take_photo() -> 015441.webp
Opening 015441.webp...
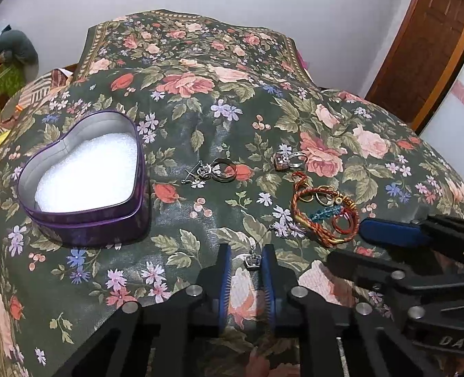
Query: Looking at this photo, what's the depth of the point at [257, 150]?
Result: 18.1 centimeters
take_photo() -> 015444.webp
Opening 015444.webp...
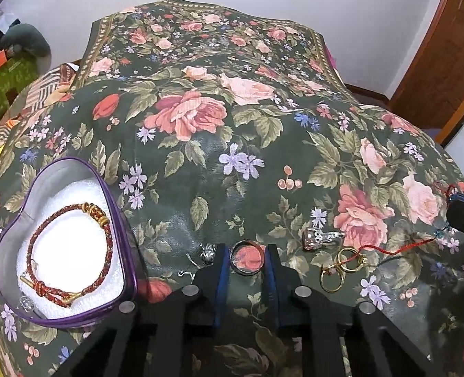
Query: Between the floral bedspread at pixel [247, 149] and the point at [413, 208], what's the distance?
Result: 14.4 centimeters
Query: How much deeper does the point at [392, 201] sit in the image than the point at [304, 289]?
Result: 6.2 centimeters
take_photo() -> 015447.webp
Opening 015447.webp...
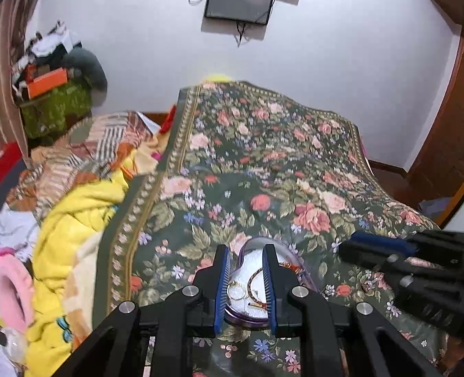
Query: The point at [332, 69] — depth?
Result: 119.9 centimeters
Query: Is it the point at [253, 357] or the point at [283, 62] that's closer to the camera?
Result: the point at [253, 357]
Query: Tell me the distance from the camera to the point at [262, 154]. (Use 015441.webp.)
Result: 18.2 centimeters
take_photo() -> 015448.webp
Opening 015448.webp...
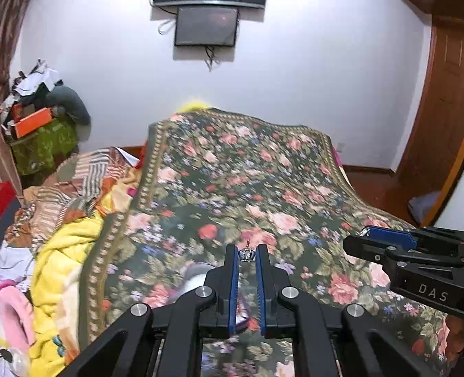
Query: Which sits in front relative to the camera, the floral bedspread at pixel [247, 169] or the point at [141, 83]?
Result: the floral bedspread at pixel [247, 169]
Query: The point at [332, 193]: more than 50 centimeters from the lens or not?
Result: yep
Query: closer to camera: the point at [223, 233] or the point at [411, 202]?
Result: the point at [223, 233]
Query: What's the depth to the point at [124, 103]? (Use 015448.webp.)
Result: 125.6 centimeters
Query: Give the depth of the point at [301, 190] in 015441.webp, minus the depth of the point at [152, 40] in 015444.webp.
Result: -22.1 centimeters
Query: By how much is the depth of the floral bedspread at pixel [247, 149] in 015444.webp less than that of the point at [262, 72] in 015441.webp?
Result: 39.8 centimeters
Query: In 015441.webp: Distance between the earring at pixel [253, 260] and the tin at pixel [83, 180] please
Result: 11.4 centimeters
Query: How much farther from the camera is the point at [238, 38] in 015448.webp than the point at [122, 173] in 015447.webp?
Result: 78.1 centimeters
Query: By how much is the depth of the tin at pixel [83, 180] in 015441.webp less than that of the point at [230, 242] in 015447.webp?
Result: 14.1 centimeters
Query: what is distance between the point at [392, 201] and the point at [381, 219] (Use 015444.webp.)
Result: 2.0 centimeters
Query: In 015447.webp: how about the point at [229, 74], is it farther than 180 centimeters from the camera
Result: nope
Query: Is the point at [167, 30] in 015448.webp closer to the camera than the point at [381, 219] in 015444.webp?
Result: nope
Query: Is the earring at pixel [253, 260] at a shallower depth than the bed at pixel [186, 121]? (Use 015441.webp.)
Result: yep
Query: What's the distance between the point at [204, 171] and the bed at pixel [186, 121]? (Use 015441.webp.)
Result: 5.0 centimeters
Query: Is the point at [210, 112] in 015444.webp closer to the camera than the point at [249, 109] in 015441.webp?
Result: yep
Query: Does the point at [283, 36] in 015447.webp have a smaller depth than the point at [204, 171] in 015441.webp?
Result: nope
